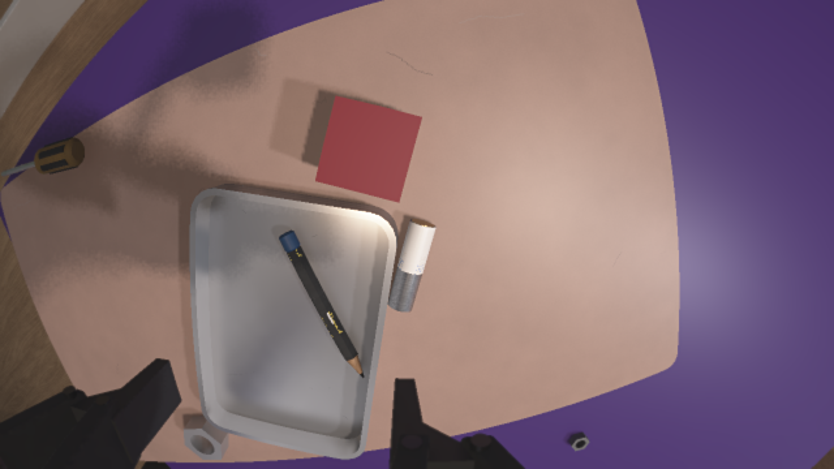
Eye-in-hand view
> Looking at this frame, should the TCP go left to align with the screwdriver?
Yes.
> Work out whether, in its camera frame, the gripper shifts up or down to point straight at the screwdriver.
Looks like up.
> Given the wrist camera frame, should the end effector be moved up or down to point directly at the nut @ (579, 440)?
Down from the camera's view.
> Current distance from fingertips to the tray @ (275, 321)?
The fingertips are 5.0 inches from the tray.
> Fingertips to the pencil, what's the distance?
Something like 4.2 inches.
